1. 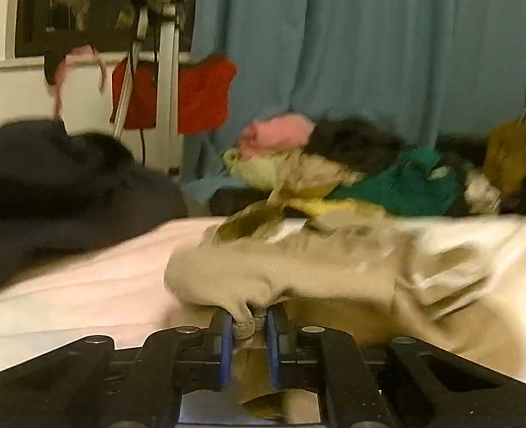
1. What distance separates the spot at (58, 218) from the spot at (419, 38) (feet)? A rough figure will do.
roughly 5 ft
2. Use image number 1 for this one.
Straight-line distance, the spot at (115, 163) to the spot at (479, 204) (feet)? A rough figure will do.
Best guess: 4 ft.
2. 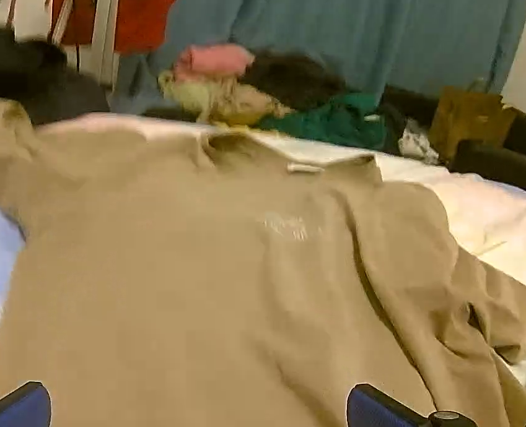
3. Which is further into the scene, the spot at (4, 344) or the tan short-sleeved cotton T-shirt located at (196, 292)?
I'd go with the tan short-sleeved cotton T-shirt located at (196, 292).
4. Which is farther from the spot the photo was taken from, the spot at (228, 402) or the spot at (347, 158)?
The spot at (347, 158) lies farther out.
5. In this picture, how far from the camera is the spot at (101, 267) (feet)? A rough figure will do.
About 1 ft.
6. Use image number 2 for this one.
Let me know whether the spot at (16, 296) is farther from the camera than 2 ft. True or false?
false
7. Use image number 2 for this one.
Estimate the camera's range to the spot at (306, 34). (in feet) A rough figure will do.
5 ft.
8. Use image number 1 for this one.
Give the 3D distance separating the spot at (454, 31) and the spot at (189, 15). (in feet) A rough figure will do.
They're about 4 ft apart.
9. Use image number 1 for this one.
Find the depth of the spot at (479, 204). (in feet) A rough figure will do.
Looks like 4 ft.
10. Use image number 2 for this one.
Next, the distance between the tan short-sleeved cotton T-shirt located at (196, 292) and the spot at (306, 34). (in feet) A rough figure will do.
~5 ft
